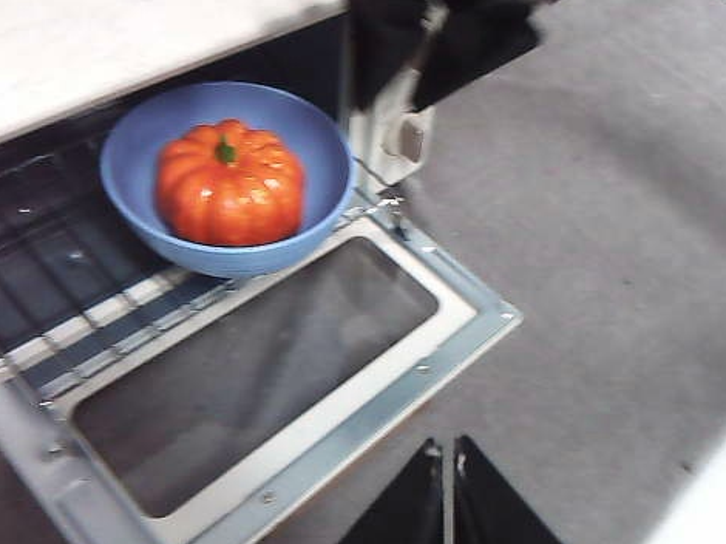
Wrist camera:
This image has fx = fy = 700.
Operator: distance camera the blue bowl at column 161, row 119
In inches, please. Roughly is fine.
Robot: Depth: 16 in.
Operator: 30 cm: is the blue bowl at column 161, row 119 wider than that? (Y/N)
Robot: N.
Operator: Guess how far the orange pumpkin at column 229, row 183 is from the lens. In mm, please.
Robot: That's 385 mm.
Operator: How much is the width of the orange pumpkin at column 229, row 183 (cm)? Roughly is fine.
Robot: About 8 cm, judging by the image.
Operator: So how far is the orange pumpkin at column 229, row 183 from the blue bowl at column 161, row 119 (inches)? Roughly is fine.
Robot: Looks like 3 in.
